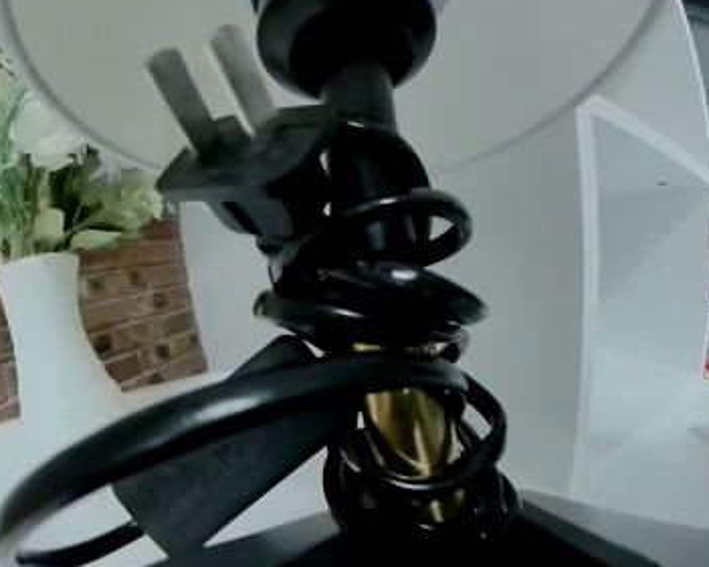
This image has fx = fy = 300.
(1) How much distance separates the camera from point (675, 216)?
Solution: 0.228 metres
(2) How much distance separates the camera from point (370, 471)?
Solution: 0.074 metres
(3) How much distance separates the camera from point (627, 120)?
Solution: 0.131 metres
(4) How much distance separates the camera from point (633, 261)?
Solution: 0.287 metres
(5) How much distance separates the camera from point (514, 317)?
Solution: 0.180 metres
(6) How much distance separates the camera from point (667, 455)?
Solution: 0.127 metres
